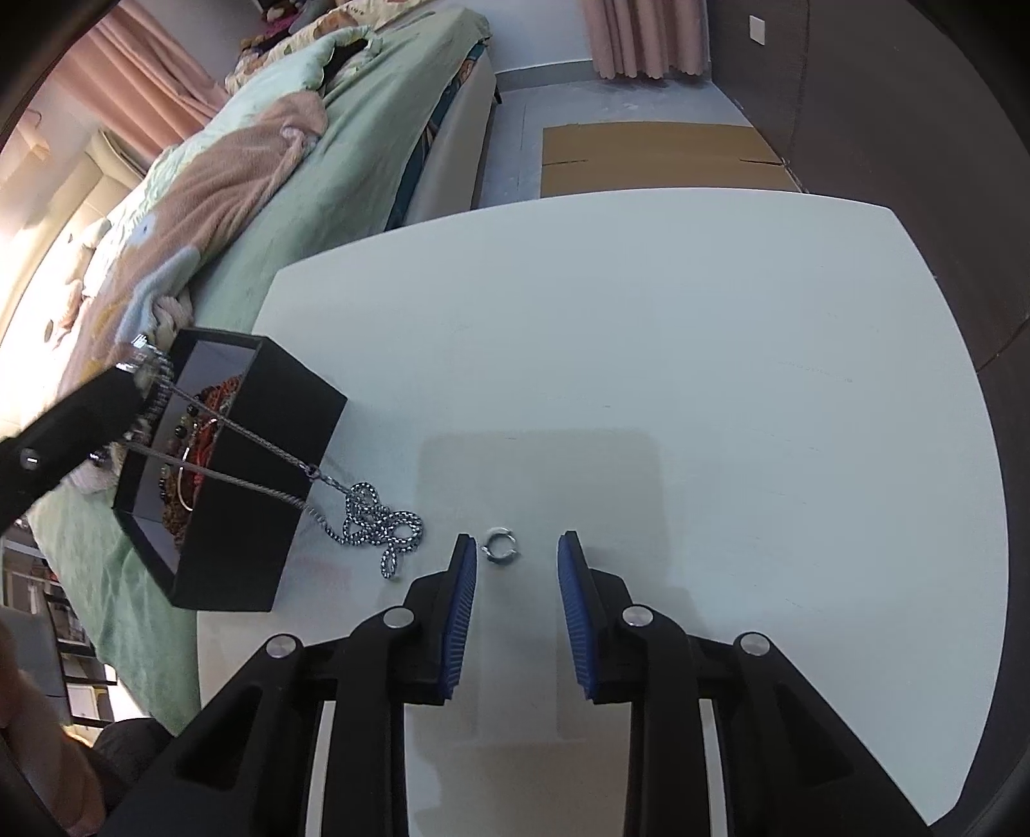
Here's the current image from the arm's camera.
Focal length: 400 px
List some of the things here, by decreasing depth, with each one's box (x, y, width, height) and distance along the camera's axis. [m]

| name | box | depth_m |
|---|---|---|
| brown cardboard sheet | [541, 122, 257, 75] | 0.857 |
| black box | [113, 329, 233, 282] | 0.130 |

